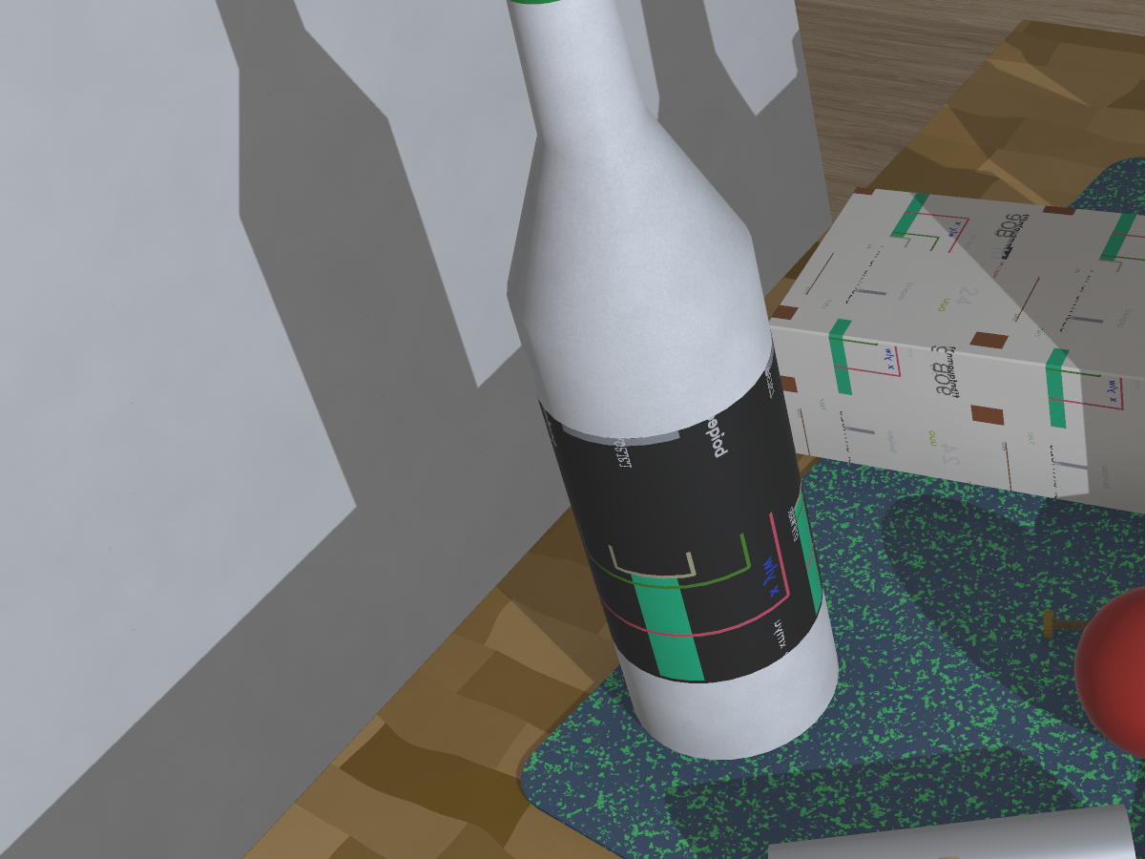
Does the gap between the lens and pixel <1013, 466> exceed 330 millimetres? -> Yes
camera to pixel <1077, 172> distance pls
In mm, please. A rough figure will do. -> About 892 millimetres
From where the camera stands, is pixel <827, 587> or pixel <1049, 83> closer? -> Pixel <827, 587>
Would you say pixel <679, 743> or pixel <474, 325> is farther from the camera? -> Pixel <474, 325>
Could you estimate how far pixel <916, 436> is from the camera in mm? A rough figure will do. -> About 746 millimetres
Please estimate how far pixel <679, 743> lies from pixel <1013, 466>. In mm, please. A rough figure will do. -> About 170 millimetres
